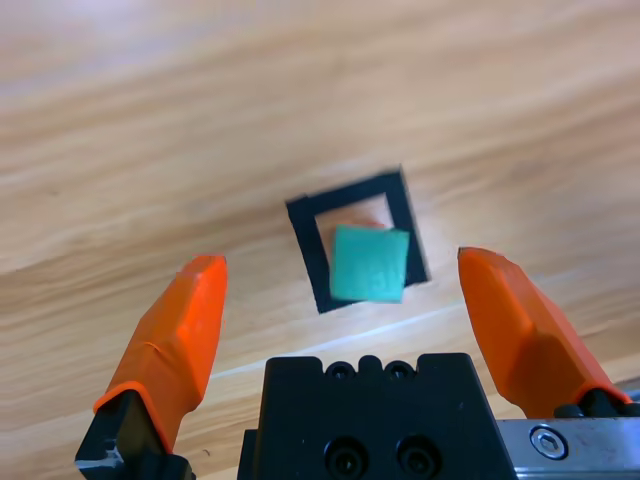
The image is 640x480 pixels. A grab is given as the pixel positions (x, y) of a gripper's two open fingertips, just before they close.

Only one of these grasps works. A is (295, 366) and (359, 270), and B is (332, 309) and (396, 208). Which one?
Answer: B

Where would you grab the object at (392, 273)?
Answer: [[315, 255], [410, 261]]

